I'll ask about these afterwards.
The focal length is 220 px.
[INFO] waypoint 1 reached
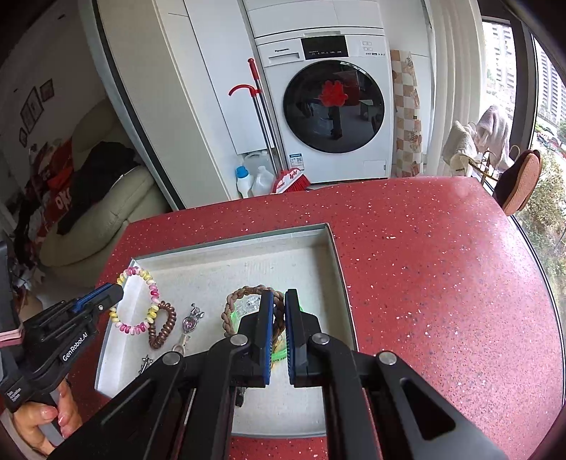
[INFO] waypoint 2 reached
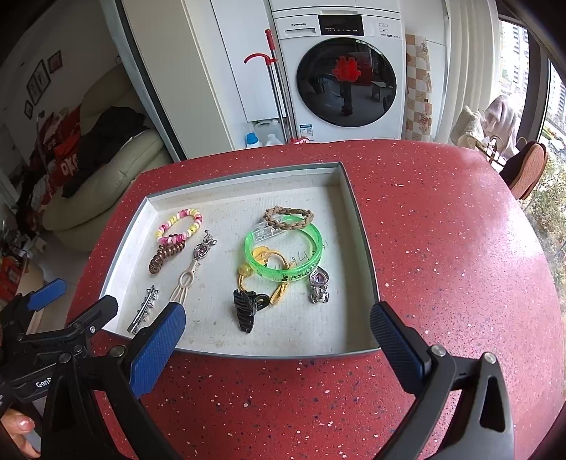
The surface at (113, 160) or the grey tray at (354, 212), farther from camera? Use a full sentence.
Comparing the surface at (113, 160) with the grey tray at (354, 212), the object at greater depth is the surface at (113, 160).
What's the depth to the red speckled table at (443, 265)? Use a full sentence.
Looking through the camera, the red speckled table at (443, 265) is about 18.3 cm away.
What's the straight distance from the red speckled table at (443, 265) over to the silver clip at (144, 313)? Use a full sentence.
The vector from the red speckled table at (443, 265) to the silver clip at (144, 313) has a length of 33.0 cm.
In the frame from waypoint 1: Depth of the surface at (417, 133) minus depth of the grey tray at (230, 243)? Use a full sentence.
The distance from the camera to the surface at (417, 133) exceeds that to the grey tray at (230, 243) by 70.4 cm.
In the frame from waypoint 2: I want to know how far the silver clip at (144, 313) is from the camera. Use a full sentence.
From where the picture was taken, the silver clip at (144, 313) is about 19.7 cm away.
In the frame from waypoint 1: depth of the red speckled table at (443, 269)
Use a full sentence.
The estimated depth of the red speckled table at (443, 269) from the camera is 20.6 cm.
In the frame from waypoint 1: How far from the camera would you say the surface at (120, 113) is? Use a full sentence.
As far as I can tell, the surface at (120, 113) is 67.5 cm from the camera.
